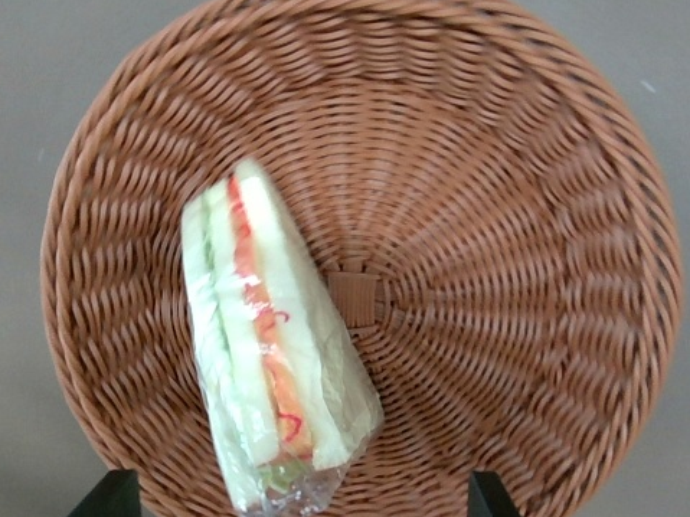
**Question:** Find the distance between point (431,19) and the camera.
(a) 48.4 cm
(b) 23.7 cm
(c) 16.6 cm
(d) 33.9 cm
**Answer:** (b)

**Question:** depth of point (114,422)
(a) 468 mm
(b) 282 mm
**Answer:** (b)

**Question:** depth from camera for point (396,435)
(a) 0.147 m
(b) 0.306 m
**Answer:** (b)

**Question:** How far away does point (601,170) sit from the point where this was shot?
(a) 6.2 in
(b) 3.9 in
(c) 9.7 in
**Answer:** (c)

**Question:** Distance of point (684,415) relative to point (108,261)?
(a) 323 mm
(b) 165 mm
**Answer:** (a)

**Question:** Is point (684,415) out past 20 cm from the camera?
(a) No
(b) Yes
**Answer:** (b)

